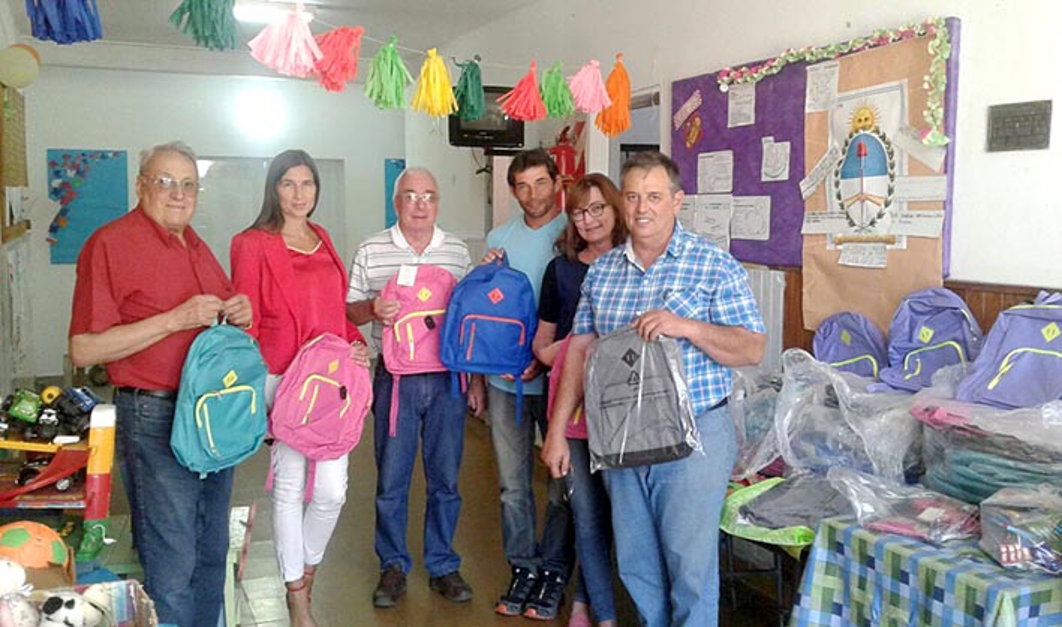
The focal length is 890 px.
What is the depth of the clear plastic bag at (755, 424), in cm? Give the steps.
Edges: (751, 367), (749, 479)
Physical size ≈ 37.4 cm
Apparent size = √((751 - 749)² + (479 - 367)²) = 112 px
Depth = focal length · physical size / apparent size = 890 · 37.4 / 112 = 297.2 cm
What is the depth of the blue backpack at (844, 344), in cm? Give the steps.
Edges: (811, 344), (886, 344)
Physical size ≈ 25.3 cm
Apparent size = 886 - 811 = 75 px
Depth = focal length · physical size / apparent size = 890 · 25.3 / 75 = 300.2 cm
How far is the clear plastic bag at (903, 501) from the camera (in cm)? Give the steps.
Edges: (831, 485), (978, 521)
Physical size ≈ 38.9 cm
Apparent size = √((978 - 831)² + (521 - 485)²) = 151 px
Depth = focal length · physical size / apparent size = 890 · 38.9 / 151 = 229.3 cm
